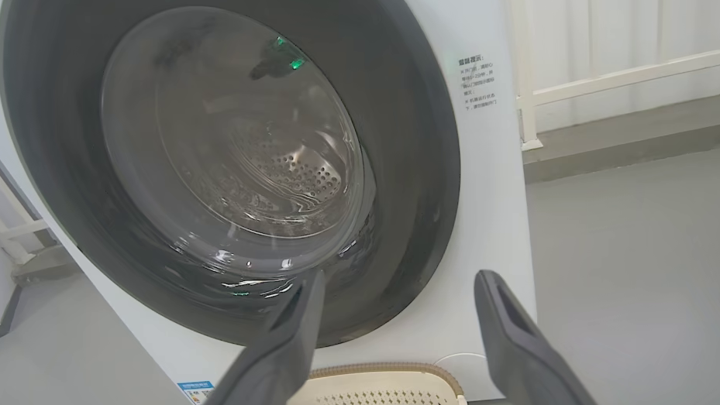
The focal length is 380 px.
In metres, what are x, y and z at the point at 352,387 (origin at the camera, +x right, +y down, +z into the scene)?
(-0.014, 0.283, 0.554)

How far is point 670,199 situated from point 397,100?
37.07 inches

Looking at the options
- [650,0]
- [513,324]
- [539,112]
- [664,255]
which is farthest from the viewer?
[539,112]

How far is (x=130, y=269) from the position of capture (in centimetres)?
50.3

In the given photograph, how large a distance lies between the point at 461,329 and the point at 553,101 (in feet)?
3.334

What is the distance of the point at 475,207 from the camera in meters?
0.415

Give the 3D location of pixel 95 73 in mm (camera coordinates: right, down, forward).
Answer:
(-268, -130, 418)

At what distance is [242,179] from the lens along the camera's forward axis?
0.503 m

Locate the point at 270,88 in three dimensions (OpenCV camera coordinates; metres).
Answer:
(-0.095, -0.119, 0.427)

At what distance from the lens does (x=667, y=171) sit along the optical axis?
1.018 metres

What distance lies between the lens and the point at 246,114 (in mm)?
455

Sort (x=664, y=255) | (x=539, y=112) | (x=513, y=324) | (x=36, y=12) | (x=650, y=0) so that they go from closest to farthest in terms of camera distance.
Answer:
(x=513, y=324), (x=36, y=12), (x=664, y=255), (x=650, y=0), (x=539, y=112)

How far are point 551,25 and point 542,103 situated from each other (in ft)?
0.736

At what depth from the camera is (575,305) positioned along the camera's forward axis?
69.7 cm

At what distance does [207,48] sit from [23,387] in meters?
1.217

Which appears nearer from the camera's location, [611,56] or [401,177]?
[401,177]

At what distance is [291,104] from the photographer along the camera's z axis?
43.3cm

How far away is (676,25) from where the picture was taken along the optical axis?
42.88 inches

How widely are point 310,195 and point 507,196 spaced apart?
23.9cm

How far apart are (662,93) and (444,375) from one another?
1336 millimetres

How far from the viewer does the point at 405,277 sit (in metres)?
0.407

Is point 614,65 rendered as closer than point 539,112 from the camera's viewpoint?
Yes

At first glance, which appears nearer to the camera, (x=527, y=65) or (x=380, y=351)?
(x=380, y=351)
